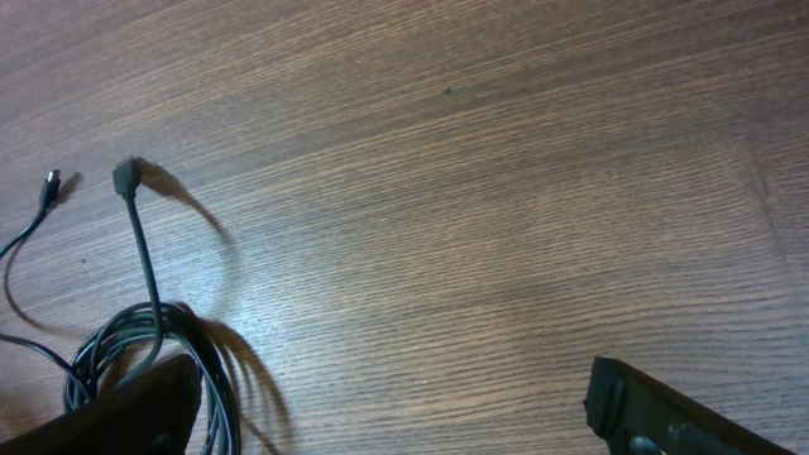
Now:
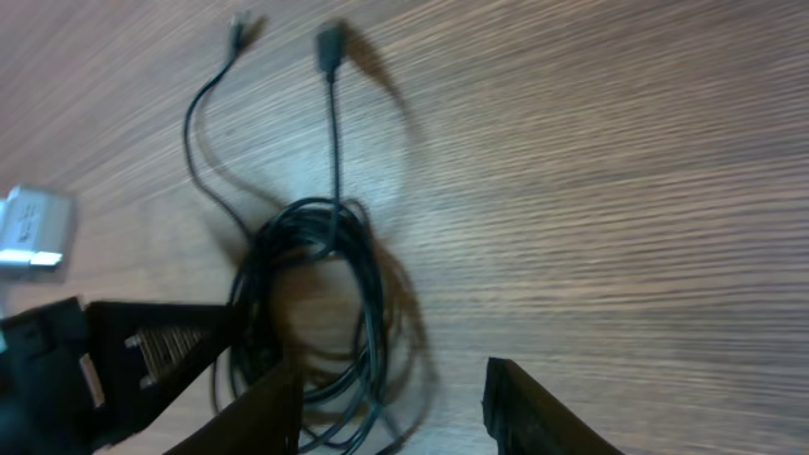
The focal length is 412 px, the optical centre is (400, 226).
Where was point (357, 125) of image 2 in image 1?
[220, 261]
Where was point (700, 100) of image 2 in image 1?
[487, 252]
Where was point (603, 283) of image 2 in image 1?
[433, 401]
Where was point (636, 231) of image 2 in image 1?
[454, 355]
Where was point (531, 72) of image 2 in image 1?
[369, 224]
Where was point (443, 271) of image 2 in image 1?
[299, 398]
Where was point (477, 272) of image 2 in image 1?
[330, 397]
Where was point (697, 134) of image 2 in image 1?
[487, 277]
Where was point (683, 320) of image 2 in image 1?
[493, 428]
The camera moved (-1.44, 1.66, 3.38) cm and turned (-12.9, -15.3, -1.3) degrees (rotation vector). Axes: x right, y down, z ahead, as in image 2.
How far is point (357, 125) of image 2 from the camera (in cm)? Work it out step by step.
Same point in image 1: (220, 261)
Lens distortion: small
With the camera's turn undone = (220, 261) rotated by (12.9, 15.3, 1.3) degrees = (340, 165)
Parallax in y = 165 - 125 = 40 px
Pixels from centre = 165 - 226 = -61 px
Depth = (focal length · move down - pixels from centre · move ahead) / parallax = (412 · 1.66 - (-61) · 3.38) / 40 = (683.92 - (-206.18)) / 40 = 890.1 / 40 = 22.3 cm
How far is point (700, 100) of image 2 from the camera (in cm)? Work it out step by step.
Same point in image 1: (487, 252)
Lens distortion: small
With the camera's turn undone = (487, 252) rotated by (12.9, 15.3, 1.3) degrees = (615, 160)
Parallax in x = 615 - 700 = -85 px
Pixels from centre = 615 - 400 = 215 px
Depth = (focal length · move right - pixels from centre · move ahead) / parallax = (412 · (-1.44) - 215 · 3.38) / (-85) = (-593.28 - 726.7) / (-85) = -1319.98 / (-85) = 15.5 cm
